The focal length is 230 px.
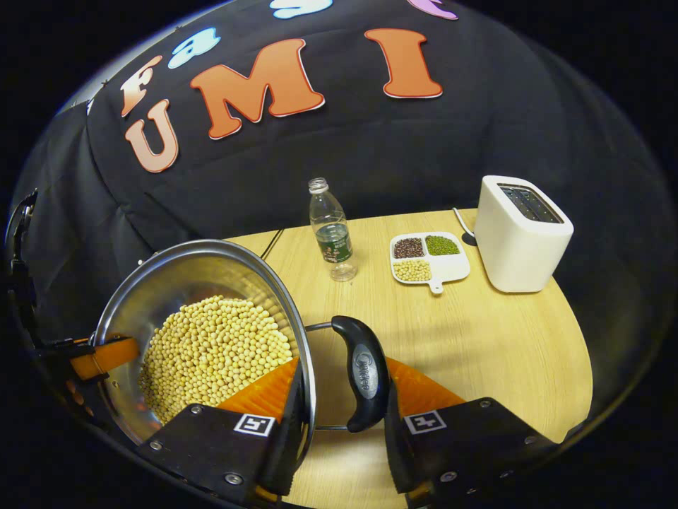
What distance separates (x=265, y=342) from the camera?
0.582ft

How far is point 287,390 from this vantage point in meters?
0.090

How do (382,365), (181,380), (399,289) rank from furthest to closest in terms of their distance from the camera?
(399,289)
(181,380)
(382,365)

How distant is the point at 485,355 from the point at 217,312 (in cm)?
36.0

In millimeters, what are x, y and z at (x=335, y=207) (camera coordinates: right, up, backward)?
(-5, 86, -353)

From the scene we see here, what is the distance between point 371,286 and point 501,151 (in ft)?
1.894

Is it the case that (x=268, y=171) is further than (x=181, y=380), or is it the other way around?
(x=268, y=171)

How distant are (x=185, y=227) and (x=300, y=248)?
0.616 m

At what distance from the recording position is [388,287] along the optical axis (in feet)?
1.348

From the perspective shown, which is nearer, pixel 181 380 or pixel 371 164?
pixel 181 380

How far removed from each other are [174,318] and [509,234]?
1.512 feet

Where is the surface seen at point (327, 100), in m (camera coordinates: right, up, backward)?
(-0.027, 0.431, -0.425)

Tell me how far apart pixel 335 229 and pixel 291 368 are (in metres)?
0.283

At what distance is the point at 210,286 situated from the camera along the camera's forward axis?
0.211 meters

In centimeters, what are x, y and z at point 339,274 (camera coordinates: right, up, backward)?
(0.1, -4.5, -43.7)

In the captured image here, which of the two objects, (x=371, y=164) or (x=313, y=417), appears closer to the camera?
(x=313, y=417)

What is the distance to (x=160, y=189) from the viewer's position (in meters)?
0.646

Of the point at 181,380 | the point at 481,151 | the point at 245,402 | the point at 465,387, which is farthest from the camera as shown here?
the point at 481,151

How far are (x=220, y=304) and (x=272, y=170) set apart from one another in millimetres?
518

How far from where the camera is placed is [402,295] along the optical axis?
15.22 inches

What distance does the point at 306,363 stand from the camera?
102mm

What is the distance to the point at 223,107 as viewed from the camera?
1.414ft

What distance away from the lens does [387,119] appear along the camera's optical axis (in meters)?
0.452
